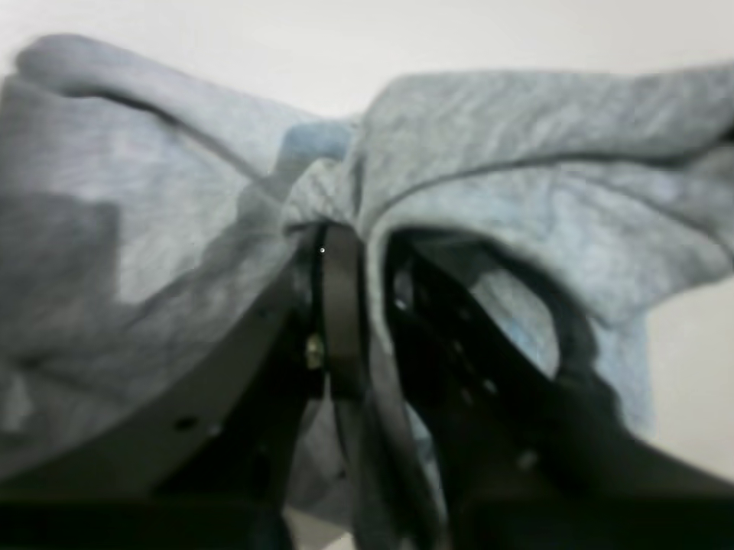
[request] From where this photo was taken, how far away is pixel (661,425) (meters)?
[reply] 0.261
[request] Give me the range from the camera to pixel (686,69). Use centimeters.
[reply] 20.5
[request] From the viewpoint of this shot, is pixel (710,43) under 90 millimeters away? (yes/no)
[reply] No.
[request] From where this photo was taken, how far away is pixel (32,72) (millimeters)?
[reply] 134
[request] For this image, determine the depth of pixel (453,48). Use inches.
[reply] 6.9
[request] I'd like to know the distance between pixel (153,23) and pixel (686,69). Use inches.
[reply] 9.6
